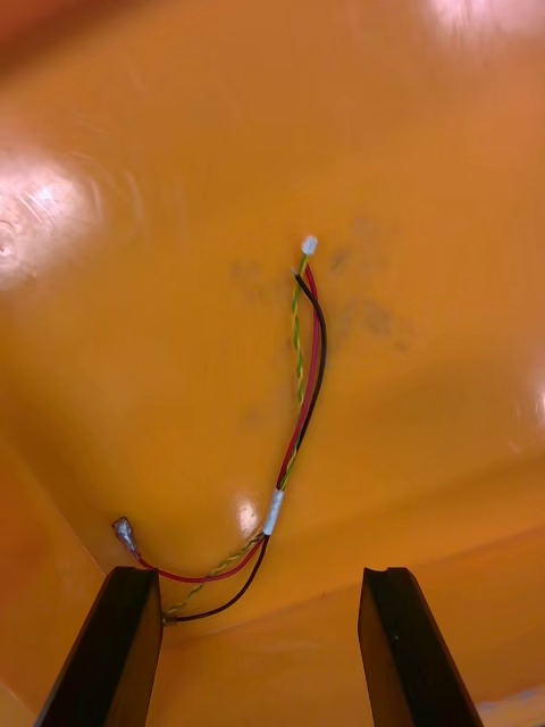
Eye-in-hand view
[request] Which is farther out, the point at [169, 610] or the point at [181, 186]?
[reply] the point at [169, 610]
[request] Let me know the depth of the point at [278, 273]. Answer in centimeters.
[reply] about 17.0 cm
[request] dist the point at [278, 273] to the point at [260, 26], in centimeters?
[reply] about 8.0 cm
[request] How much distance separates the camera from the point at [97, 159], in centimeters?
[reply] about 15.7 cm
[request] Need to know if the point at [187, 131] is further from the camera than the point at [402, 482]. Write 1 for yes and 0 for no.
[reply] 0
